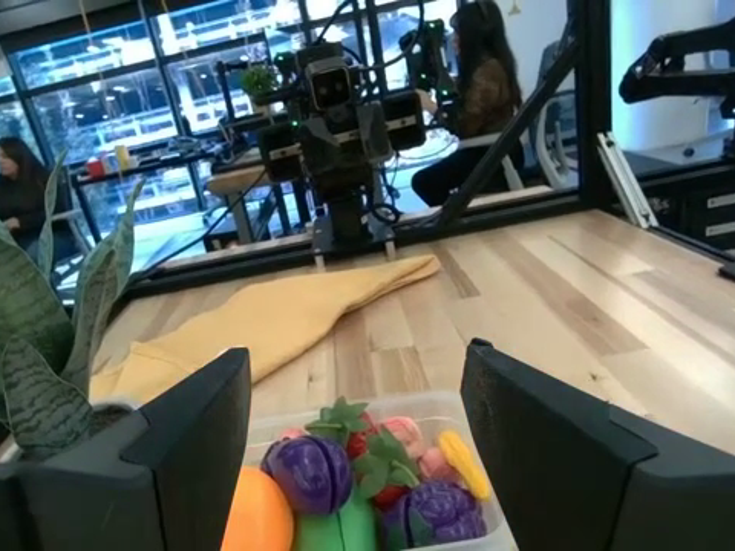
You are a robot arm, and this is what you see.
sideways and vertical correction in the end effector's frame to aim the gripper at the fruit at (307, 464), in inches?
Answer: 0.4 inches to the left, 4.4 inches down.
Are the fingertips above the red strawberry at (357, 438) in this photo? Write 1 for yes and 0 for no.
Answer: 1.
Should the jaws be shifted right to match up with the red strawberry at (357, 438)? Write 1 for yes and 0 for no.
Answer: 1
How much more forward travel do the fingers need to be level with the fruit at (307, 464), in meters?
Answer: 0.099 meters.
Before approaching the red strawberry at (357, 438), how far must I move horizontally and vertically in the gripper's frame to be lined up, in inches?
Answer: 0.7 inches to the right, 4.9 inches down.
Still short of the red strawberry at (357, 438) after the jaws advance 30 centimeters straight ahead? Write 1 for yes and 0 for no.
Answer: 0
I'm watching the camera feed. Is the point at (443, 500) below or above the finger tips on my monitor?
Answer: Below.
